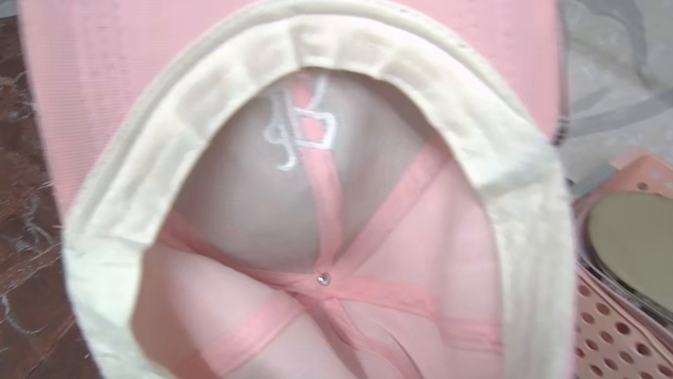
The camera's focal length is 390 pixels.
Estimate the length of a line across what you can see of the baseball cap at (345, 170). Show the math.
True span ≈ 16.7 cm
Edge pixels: (57, 201), (553, 149)
Span in the image = √((553 - 57)² + (201 - 149)²) = 499 px
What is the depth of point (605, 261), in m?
0.27
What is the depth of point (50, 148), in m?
0.12
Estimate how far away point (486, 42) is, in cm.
13.7
